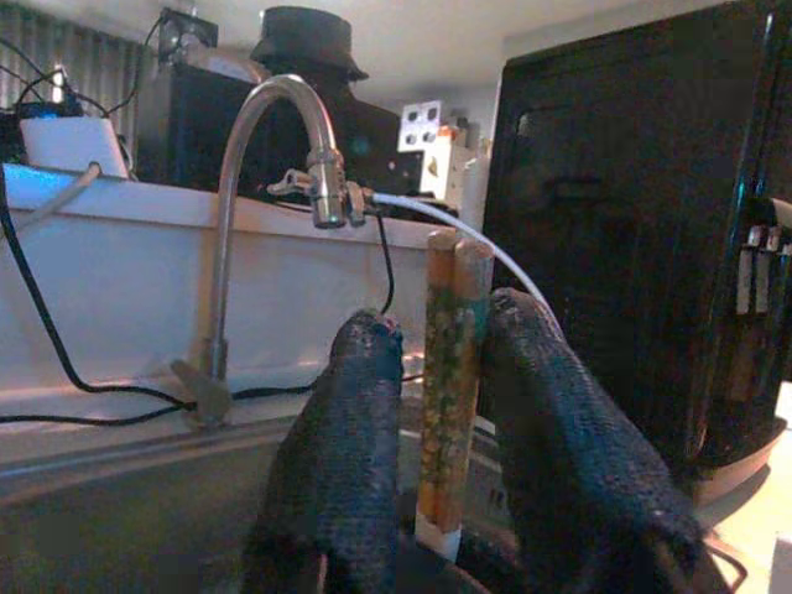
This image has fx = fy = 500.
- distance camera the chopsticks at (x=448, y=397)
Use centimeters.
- I'd say 10.5 cm.
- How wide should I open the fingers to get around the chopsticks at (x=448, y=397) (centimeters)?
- Something like 1.1 cm.
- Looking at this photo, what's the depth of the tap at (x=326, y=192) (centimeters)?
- Estimated at 34.0 cm.
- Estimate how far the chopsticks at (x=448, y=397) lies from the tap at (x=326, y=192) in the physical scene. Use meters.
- 0.260 m or so.
